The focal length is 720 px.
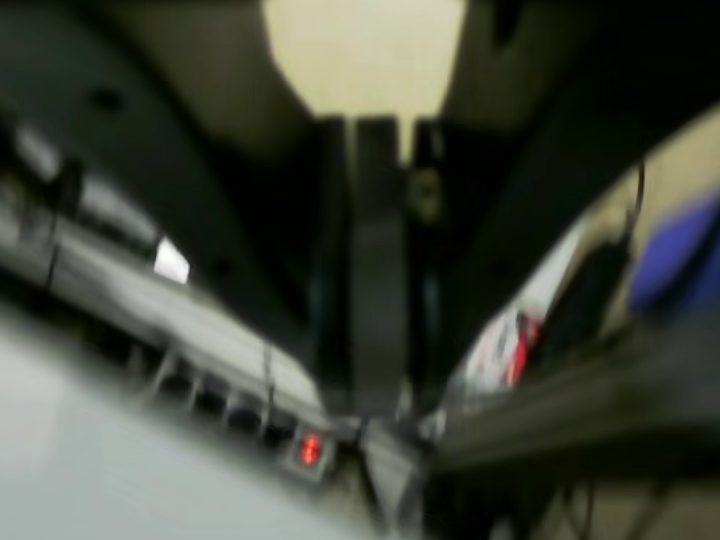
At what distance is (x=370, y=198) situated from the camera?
0.305 feet

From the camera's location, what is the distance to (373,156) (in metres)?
0.094

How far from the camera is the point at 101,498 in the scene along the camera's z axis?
12.4 centimetres

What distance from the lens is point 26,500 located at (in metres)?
0.122

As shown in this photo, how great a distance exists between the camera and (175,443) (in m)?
0.128

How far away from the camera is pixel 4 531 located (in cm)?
12.0

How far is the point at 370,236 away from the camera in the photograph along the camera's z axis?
9.2cm

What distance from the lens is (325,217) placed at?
9.4cm
